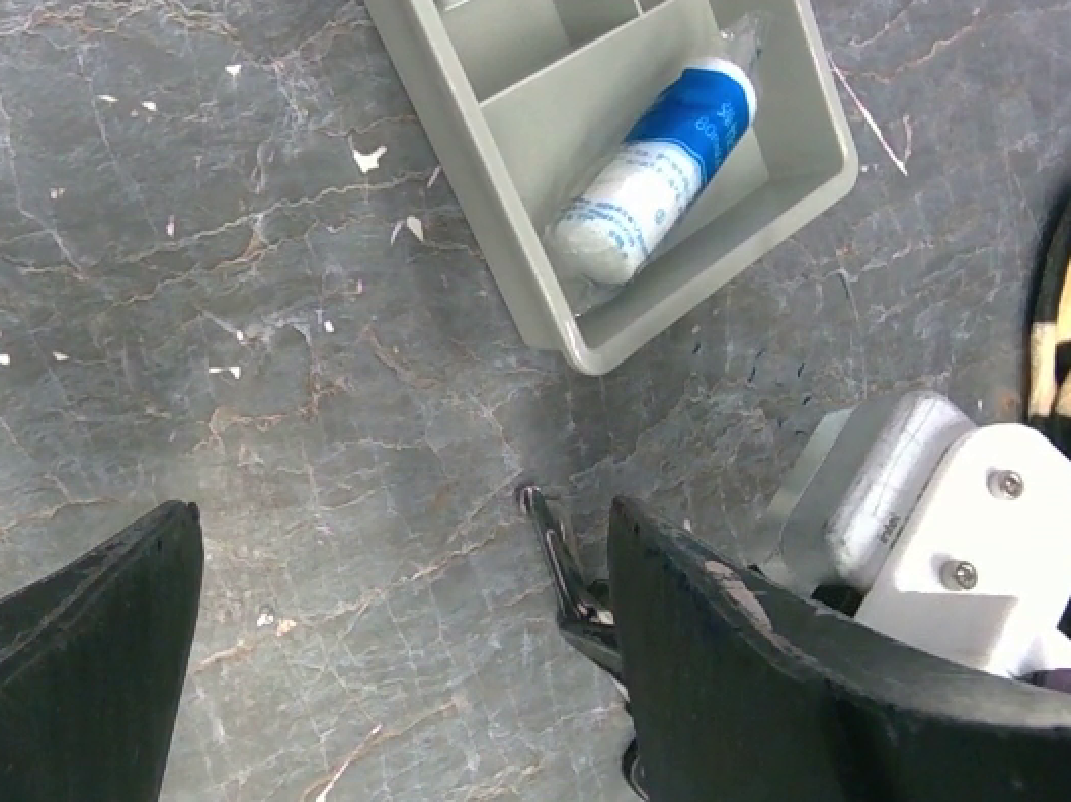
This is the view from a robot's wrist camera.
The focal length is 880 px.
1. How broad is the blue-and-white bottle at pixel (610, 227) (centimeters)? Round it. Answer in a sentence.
I'd put it at 3 cm.
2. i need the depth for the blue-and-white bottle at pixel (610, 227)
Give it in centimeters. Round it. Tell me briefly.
Somewhere near 27 cm.
